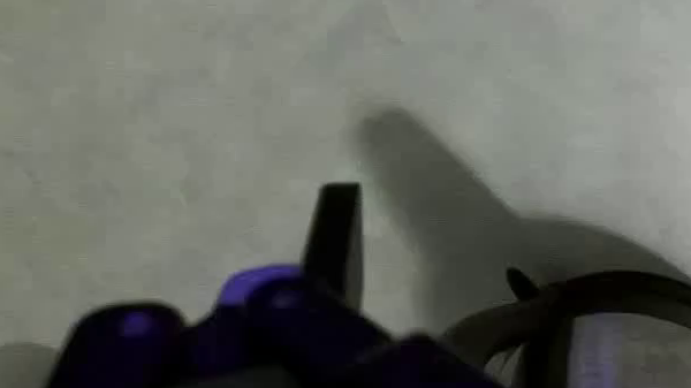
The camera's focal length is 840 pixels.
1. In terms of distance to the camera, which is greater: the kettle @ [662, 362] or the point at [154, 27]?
The point at [154, 27].
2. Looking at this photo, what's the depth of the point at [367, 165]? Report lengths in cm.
52.6 cm.
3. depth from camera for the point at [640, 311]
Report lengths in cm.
45.5 cm.
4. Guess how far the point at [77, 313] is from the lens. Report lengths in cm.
66.5 cm.
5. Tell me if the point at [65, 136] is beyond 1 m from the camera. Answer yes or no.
No.
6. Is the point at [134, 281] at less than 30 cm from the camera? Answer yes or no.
No.
